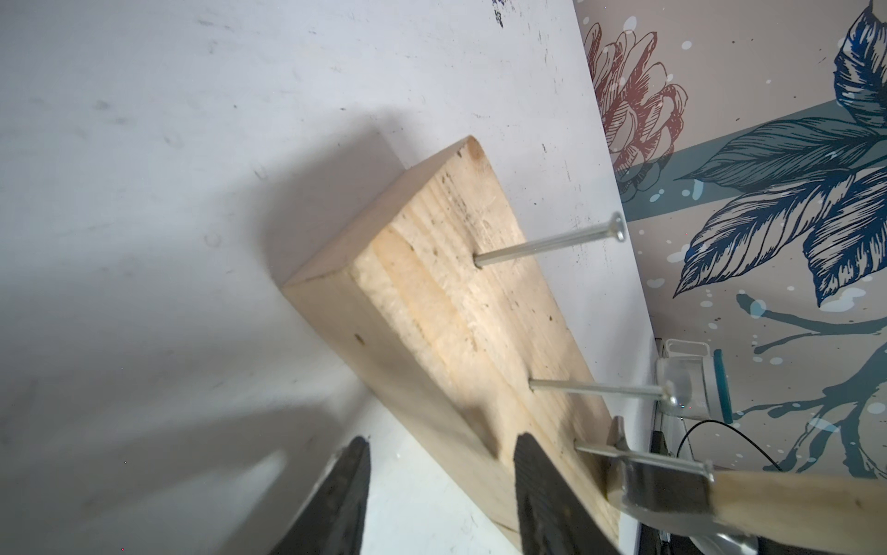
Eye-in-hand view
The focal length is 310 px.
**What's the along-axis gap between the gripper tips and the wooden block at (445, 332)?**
Approx. 1.1 centimetres.

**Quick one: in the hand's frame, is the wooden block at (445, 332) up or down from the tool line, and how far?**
3.3 centimetres up.

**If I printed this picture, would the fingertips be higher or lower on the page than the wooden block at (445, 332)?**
Lower.

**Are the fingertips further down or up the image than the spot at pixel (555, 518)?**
Up.

